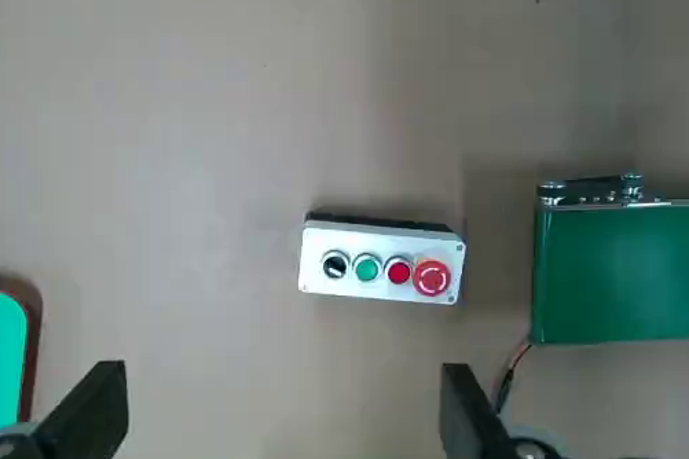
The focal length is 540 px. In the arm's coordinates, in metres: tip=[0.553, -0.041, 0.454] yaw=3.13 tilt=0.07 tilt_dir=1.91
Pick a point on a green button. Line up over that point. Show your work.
Green button: pixel (366, 270)
Going straight down, the gripper lands at: (305, 167)
Offset right in the image ≈ 0.062 m
Offset up in the image ≈ -0.097 m
Image right, in the arm's axes = (cos(yaw), sin(yaw)) = (cos(3.13), sin(3.13)) = (-1.000, 0.012)
Image up, in the arm's axes = (-sin(yaw), cos(yaw)) = (-0.012, -1.000)
Move = offset right × image right + offset up × image up = 0.062 × (-1.000, 0.012) + (-0.097) × (-0.012, -1.000) = (-0.061, 0.098) m
New position = tip + move = (0.553, -0.041) + (-0.061, 0.098) = (0.492, 0.057) m
Length of the move = √((-0.061)² + 0.098²) = 0.115 m
Lined up to begin with (within 0.02 m)? 0.115 ≥ 0.02, so no
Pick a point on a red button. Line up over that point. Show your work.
Red button: pixel (431, 274)
Going straight down, the gripper lands at: (305, 167)
Offset right in the image ≈ 0.128 m
Offset up in the image ≈ -0.100 m
Image right, in the arm's axes = (cos(yaw), sin(yaw)) = (cos(3.13), sin(3.13)) = (-1.000, 0.012)
Image up, in the arm's axes = (-sin(yaw), cos(yaw)) = (-0.012, -1.000)
Move = offset right × image right + offset up × image up = 0.128 × (-1.000, 0.012) + (-0.100) × (-0.012, -1.000) = (-0.127, 0.102) m
New position = tip + move = (0.553, -0.041) + (-0.127, 0.102) = (0.426, 0.061) m
Length of the move = √((-0.127)² + 0.102²) = 0.163 m
Lined up to begin with (within 0.02 m)? 0.163 ≥ 0.02, so no
